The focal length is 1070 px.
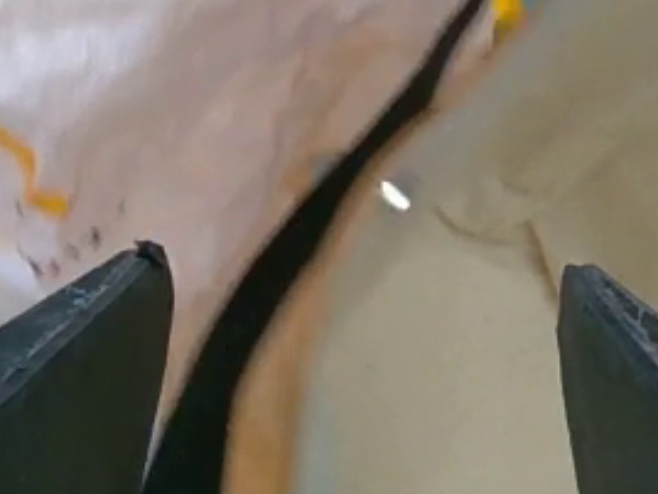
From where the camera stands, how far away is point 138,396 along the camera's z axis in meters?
0.14

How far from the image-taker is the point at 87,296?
12.8 centimetres

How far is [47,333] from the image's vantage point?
11.4cm

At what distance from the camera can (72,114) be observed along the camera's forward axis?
0.27 m

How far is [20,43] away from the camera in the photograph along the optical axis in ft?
0.85

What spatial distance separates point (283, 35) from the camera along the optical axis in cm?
30.6
